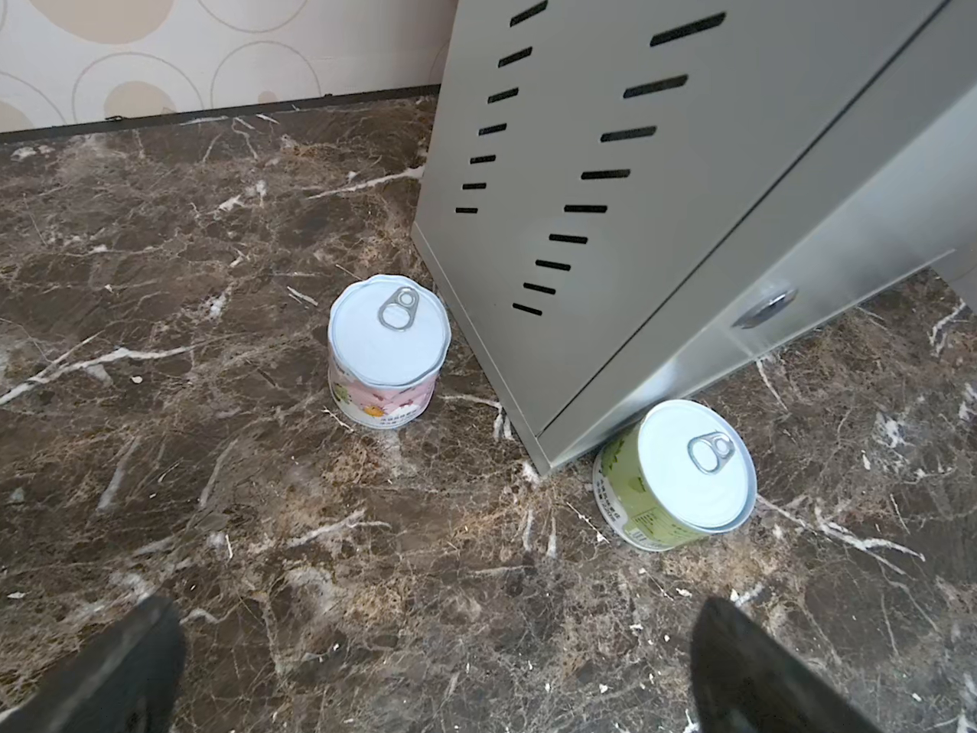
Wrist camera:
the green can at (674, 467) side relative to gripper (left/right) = right
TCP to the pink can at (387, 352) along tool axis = 8.1 inches
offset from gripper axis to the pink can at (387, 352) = left by 1.0 inches, down by 2.3 inches
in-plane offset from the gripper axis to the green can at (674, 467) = right by 5.6 inches, down by 4.5 inches
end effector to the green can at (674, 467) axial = 6.9 inches
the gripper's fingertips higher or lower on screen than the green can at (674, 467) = lower
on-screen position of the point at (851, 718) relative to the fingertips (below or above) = below
